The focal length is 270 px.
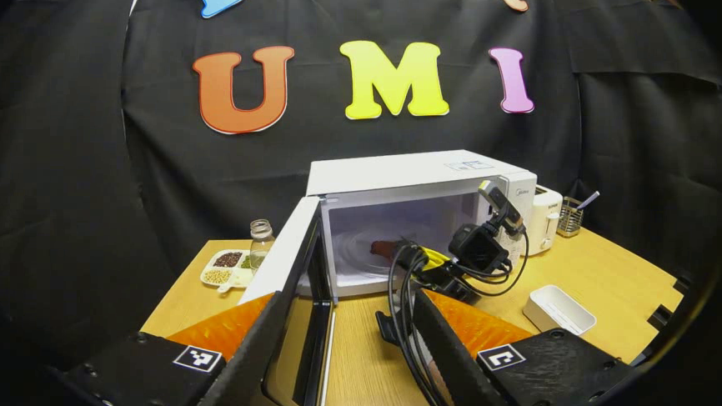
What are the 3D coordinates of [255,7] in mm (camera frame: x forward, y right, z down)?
(561, -327, -677)

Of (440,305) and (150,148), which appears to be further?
(150,148)

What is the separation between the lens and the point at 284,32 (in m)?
0.617

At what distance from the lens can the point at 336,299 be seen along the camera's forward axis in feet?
1.454

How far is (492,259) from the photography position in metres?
0.303

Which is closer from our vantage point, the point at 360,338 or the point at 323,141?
the point at 360,338

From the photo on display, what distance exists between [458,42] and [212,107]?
0.845 m

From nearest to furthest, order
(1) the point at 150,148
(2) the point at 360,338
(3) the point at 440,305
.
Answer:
(3) the point at 440,305 < (2) the point at 360,338 < (1) the point at 150,148

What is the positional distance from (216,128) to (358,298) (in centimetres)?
62.2

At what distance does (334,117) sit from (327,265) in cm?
51.0

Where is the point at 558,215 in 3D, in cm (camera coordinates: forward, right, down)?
(47.2, 43.5, 4.2)

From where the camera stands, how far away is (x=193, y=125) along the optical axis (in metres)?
0.625

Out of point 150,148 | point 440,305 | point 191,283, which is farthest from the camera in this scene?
point 150,148

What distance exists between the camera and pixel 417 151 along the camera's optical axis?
2.629ft

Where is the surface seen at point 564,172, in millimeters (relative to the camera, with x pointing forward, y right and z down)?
(898, 882, -126)

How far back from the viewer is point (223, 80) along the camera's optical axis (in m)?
0.616

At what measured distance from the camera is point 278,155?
0.714 metres

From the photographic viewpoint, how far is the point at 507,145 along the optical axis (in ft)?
2.742

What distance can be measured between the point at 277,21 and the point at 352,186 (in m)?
0.673

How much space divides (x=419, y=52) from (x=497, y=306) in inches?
32.69

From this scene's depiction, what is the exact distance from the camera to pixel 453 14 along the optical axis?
2.255 feet

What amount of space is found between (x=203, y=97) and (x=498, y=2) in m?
1.167

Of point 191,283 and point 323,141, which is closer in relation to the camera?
point 191,283
